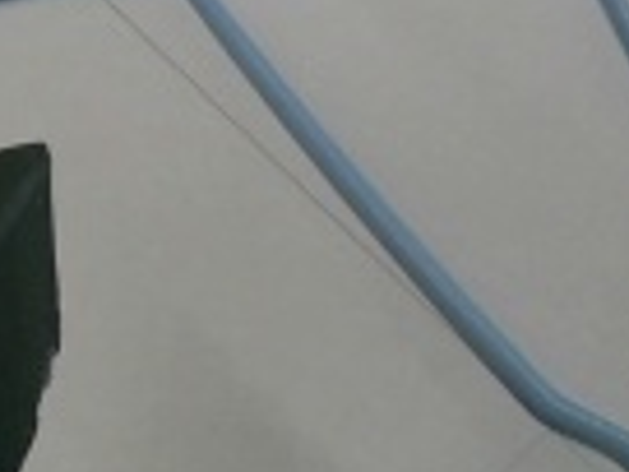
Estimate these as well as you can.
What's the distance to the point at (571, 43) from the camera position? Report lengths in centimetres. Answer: Somewhere near 22.4 centimetres.
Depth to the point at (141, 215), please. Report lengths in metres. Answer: I'd estimate 0.200 metres.
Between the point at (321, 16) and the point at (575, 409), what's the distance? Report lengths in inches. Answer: I get 4.0 inches.
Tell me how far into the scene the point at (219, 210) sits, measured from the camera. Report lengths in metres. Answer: Roughly 0.201 metres.
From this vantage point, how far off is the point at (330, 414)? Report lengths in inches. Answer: Depth: 7.2 inches.
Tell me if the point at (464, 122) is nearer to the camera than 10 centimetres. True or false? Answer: false
